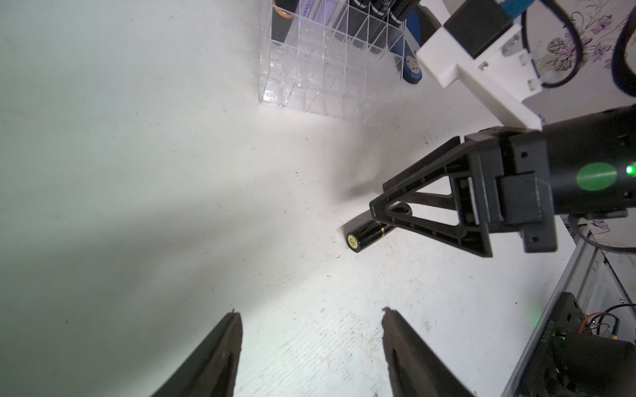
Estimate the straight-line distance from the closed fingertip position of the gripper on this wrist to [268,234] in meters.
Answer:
0.100

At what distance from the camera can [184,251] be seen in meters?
0.158

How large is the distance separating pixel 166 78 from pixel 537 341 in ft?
1.685

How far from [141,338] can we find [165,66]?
19.2 cm

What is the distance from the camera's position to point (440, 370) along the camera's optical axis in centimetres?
6.4

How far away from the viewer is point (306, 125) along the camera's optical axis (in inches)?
9.14

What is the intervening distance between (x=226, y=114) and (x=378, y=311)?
0.717 ft

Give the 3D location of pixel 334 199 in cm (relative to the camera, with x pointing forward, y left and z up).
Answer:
(22.2, -2.0, -0.4)

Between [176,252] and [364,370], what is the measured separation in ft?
0.574

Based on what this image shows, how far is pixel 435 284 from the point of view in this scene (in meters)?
0.248

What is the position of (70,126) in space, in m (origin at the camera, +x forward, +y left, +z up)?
(0.150, 0.164, 0.044)

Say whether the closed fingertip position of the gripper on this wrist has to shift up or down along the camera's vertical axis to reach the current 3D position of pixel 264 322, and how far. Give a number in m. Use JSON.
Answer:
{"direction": "down", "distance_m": 0.038}

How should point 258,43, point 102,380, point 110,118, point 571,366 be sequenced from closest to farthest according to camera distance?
point 102,380 → point 110,118 → point 258,43 → point 571,366

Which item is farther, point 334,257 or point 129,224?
point 334,257

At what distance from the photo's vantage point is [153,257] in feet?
0.491

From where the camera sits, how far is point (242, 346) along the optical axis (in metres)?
0.157

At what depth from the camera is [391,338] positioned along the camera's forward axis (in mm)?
87

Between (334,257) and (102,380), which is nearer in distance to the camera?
(102,380)

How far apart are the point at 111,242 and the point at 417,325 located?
0.870 ft

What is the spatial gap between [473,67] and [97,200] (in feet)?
0.840

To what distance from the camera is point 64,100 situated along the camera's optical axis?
0.152 metres

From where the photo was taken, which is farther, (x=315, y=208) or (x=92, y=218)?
(x=315, y=208)

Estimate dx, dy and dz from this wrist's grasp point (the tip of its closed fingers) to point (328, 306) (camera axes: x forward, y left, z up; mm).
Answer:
(95, -12, -39)

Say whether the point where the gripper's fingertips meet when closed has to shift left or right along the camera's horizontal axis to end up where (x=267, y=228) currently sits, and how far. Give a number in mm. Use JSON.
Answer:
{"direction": "left", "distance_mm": 39}

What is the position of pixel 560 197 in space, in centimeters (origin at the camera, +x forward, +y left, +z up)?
(13.0, -14.4, -0.1)

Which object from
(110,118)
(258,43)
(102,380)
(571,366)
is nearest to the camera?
(102,380)

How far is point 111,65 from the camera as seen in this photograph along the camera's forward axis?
0.559 feet
